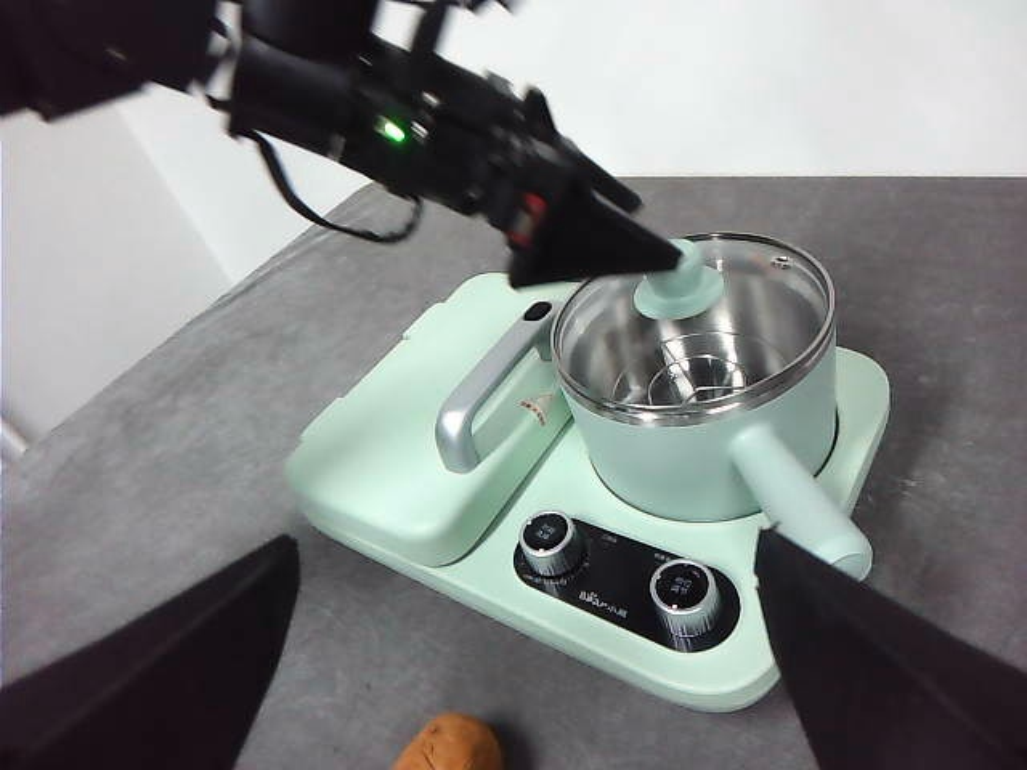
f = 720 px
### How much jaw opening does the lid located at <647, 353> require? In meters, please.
roughly 0.081 meters

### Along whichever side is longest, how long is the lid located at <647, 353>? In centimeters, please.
Around 15.3 centimeters, longest side.

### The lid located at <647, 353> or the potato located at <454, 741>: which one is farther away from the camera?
The lid is further away.

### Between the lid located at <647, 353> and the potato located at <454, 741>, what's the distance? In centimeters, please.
I get 23.9 centimeters.

